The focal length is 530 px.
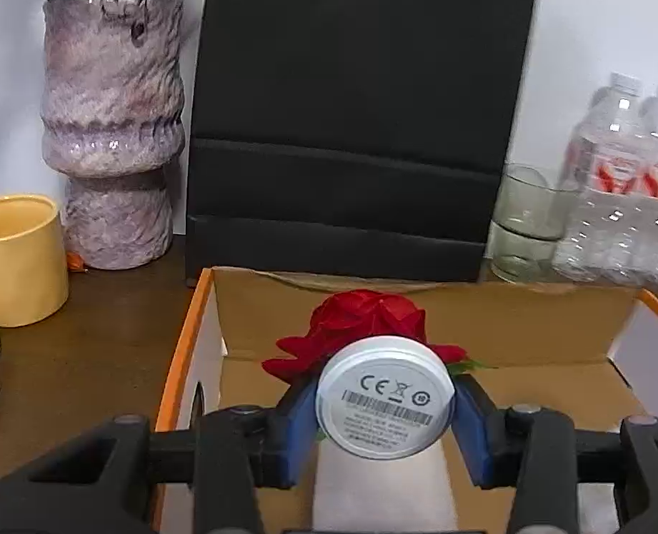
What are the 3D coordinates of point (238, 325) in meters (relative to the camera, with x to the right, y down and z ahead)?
(-0.062, 0.040, 0.361)

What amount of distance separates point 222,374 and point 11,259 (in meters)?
0.183

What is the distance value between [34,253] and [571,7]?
539mm

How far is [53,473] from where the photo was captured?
0.258ft

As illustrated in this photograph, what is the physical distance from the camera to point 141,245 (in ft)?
1.546

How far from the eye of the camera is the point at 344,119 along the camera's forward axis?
406 millimetres

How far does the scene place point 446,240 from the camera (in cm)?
44.5

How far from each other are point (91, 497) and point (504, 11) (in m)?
0.405

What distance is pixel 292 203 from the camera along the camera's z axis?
43.3 centimetres

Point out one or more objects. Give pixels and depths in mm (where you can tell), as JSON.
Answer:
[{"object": "purple vase", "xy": [112, 134], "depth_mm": 401}, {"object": "black paper bag", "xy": [362, 98], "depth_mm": 398}, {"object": "yellow mug", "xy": [5, 263], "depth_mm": 348}, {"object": "glass", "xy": [526, 223]}, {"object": "open cardboard box", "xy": [433, 306]}]

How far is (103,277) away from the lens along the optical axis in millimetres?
459

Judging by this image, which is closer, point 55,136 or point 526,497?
point 526,497

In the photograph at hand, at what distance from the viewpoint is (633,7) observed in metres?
0.448

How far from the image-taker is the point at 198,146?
40.9 centimetres

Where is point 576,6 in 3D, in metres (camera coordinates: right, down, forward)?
(0.246, -0.267, 0.454)

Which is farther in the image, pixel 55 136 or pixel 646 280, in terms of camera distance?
pixel 646 280

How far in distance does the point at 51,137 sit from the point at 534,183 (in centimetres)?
48.0

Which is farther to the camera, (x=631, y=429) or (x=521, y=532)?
(x=631, y=429)
